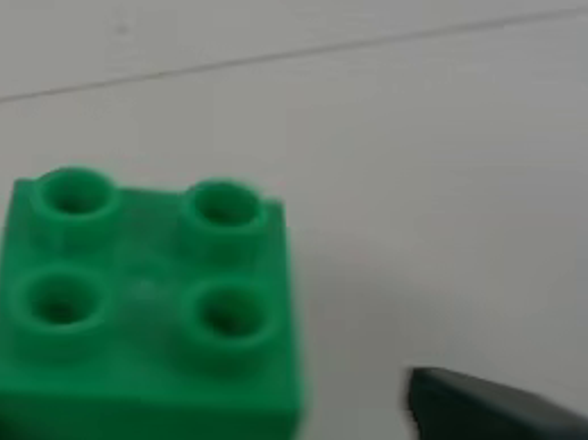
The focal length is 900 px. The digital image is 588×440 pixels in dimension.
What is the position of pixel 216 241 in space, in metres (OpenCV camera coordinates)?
(-0.008, 0.002, 0.092)

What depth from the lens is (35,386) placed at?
0.263ft

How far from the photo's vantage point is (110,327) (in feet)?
0.28

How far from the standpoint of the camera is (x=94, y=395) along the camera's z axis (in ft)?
0.26

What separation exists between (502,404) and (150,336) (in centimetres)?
3.5

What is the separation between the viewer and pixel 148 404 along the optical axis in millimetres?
80

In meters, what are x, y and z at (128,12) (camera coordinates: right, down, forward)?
(-0.038, -0.048, 0.209)

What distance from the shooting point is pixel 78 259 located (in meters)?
0.09

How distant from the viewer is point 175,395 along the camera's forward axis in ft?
0.26

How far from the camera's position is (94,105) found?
7.00 inches

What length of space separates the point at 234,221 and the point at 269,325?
19 millimetres

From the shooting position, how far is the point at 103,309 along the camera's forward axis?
83 mm

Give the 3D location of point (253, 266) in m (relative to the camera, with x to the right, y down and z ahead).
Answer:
(-0.004, 0.005, 0.096)

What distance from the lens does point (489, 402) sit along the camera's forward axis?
0.300ft
